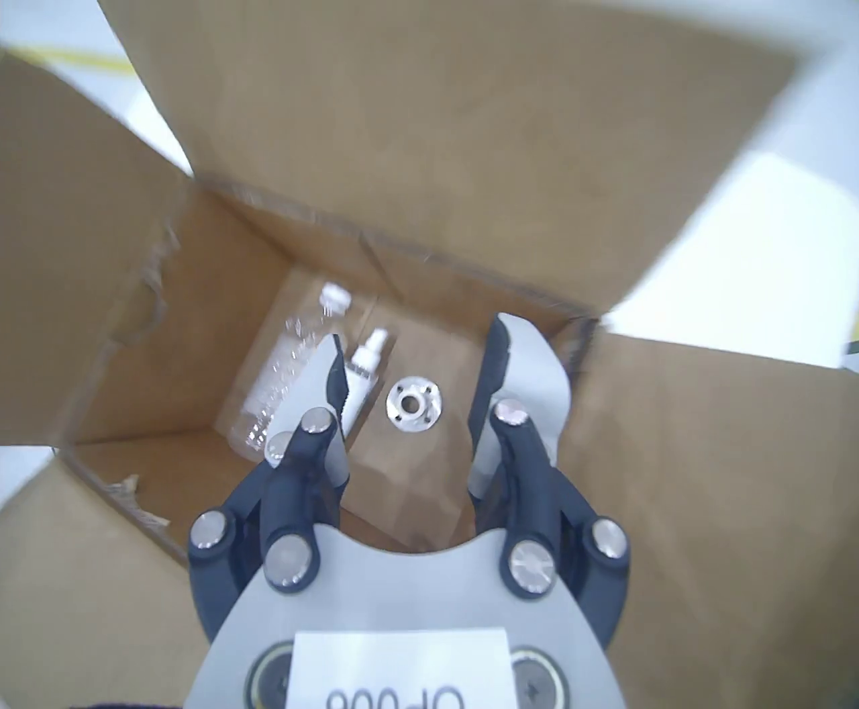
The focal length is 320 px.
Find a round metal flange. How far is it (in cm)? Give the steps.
Location: (416, 397)
Edges: (414, 376), (414, 432)
Apparent span = 432 − 376 = 56 px
Physical span ≈ 5.7 cm
Distance from the camera = focal length × physical span / apparent span = 320 × 5.7 / 56 = 32.6 cm
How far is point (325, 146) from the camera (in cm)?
16.2
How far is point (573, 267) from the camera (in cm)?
15.4
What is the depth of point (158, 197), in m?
0.225
